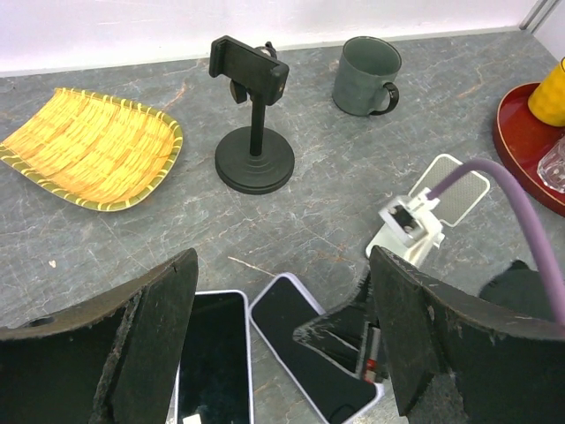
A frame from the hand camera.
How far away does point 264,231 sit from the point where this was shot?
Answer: Point 264,231 sits about 444 millimetres away.
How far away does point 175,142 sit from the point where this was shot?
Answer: Point 175,142 sits about 456 millimetres away.
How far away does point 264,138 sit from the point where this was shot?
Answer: Point 264,138 sits about 495 millimetres away.
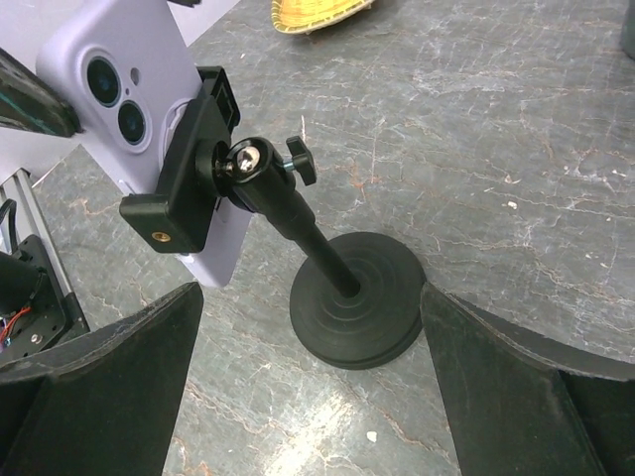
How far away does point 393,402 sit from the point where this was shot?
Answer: Point 393,402 sits about 265 millimetres away.
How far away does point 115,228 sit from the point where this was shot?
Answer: Point 115,228 sits about 479 millimetres away.
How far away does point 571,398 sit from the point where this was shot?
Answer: Point 571,398 sits about 63 millimetres away.
